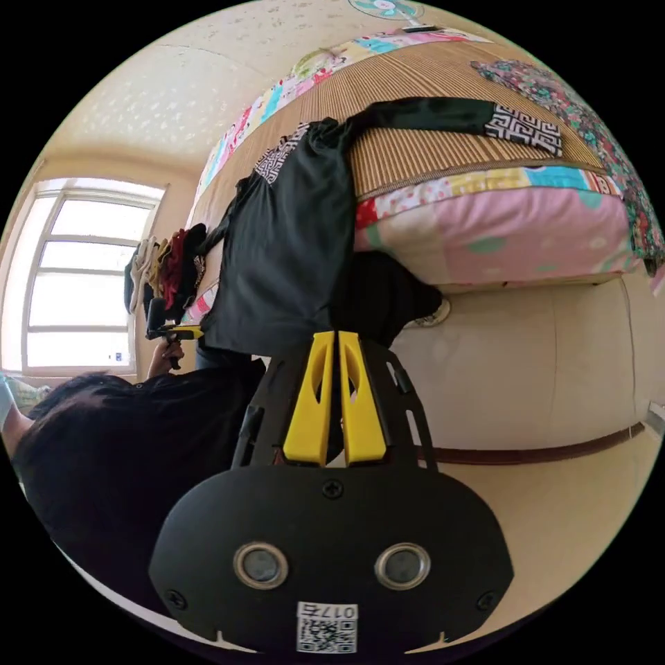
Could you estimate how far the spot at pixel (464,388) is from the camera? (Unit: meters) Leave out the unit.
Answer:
0.880
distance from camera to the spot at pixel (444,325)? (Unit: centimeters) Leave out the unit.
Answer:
95.4
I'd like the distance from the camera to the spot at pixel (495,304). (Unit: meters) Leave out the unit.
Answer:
0.780
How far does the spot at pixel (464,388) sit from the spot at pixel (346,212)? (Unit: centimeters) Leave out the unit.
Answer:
101.1
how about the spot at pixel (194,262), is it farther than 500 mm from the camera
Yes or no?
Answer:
Yes.
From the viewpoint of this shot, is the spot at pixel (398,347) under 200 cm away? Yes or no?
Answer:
Yes.
